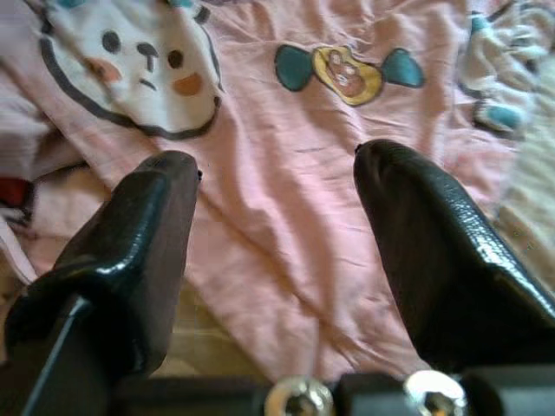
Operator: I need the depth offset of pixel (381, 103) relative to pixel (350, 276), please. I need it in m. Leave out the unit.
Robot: 0.098
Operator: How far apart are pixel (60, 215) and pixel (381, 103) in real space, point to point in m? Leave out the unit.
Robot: 0.292
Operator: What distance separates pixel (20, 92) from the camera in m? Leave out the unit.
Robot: 0.265
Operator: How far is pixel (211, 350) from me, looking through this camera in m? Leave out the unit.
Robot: 0.232
